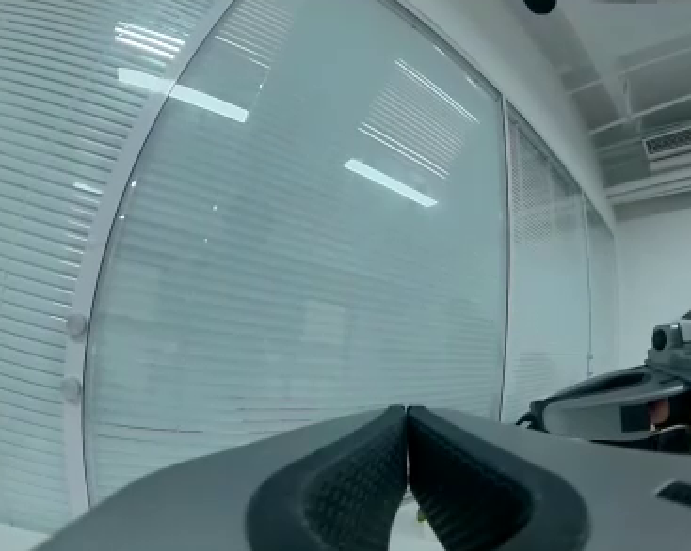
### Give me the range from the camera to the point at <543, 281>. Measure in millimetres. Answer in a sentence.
In camera coordinates, the point at <543, 281> has a depth of 1025 millimetres.

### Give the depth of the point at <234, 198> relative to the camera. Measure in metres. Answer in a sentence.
The estimated depth of the point at <234, 198> from the camera is 0.508 metres.

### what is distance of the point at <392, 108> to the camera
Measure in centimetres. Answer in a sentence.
The z-distance from the camera to the point at <392, 108> is 71.3 centimetres.

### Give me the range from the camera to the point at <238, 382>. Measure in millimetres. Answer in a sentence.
From the lens, the point at <238, 382> is about 482 millimetres away.

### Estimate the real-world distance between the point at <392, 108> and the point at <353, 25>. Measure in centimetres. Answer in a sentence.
In the real scene, the point at <392, 108> and the point at <353, 25> are separated by 29.6 centimetres, point to point.

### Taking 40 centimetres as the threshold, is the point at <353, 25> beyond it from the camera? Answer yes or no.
Yes.

